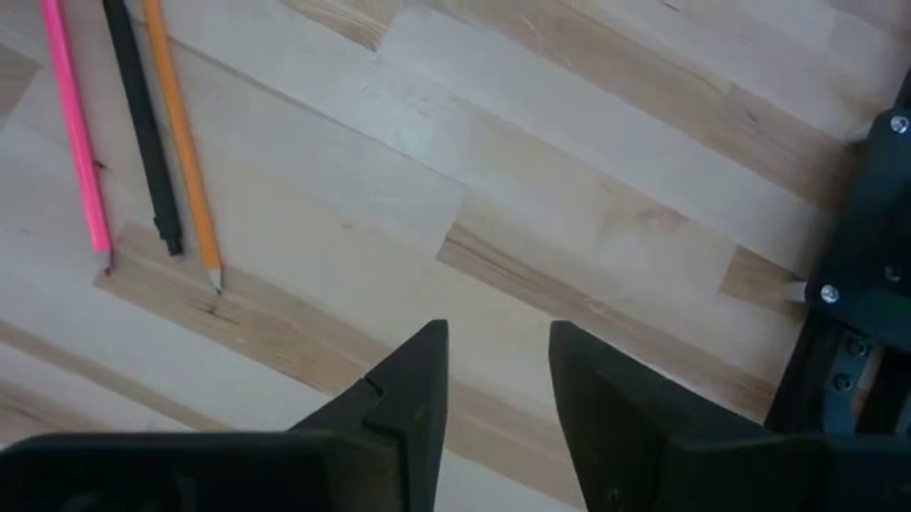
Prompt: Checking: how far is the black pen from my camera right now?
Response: approx. 238 mm

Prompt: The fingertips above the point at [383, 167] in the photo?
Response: no

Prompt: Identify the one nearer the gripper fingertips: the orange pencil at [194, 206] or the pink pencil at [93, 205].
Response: the orange pencil

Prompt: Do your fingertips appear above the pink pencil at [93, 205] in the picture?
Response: no

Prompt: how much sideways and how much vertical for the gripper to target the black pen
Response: left 170 mm, up 26 mm

